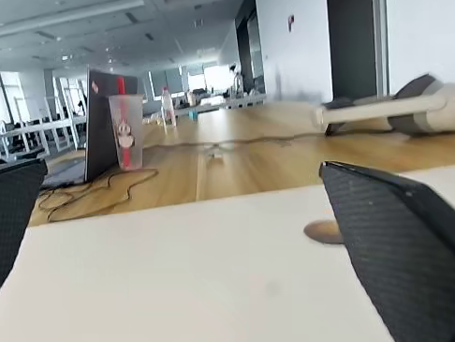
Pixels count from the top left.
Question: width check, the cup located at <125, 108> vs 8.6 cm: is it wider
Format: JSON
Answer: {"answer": false}

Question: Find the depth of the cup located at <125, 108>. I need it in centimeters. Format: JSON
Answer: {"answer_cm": 61.2}

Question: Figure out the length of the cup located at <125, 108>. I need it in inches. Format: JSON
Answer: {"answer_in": 6.5}

